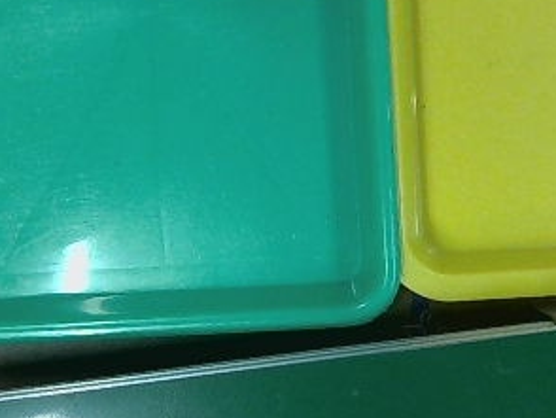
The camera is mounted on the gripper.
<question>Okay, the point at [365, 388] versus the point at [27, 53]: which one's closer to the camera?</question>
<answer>The closer one is the point at [365, 388].</answer>
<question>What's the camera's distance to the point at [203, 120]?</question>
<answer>Roughly 0.483 meters.</answer>
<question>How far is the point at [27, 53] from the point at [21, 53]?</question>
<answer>Close to 0.003 meters.</answer>
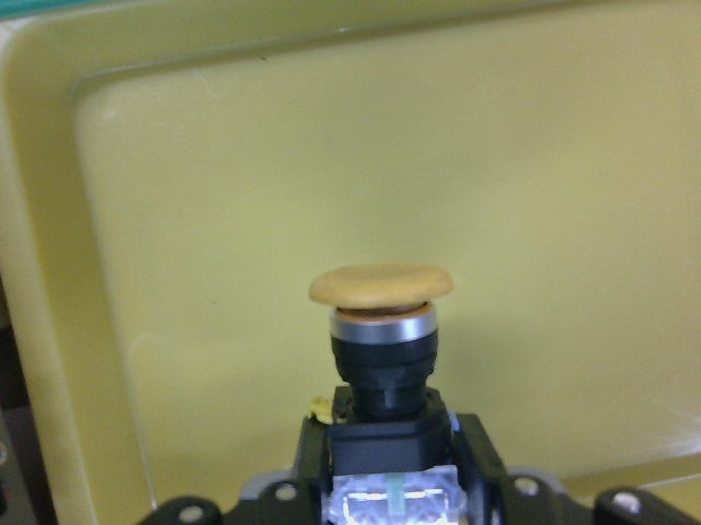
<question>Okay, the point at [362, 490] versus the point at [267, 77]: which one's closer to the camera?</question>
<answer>The closer one is the point at [362, 490].</answer>
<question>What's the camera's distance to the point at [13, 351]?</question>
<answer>Roughly 0.179 meters.</answer>
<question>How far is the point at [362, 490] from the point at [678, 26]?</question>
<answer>Close to 0.224 meters.</answer>
